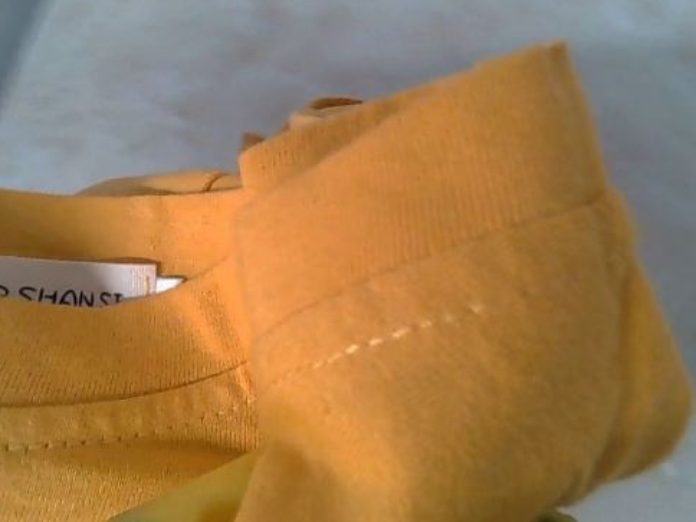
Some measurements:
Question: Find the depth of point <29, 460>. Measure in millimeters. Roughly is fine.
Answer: 116 millimetres.

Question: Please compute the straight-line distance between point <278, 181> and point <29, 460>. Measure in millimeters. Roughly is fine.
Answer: 82 millimetres.

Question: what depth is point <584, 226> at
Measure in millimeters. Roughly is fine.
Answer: 71 millimetres.

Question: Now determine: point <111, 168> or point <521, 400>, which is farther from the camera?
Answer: Point <111, 168>.

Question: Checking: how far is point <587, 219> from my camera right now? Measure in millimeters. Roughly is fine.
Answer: 71 millimetres.

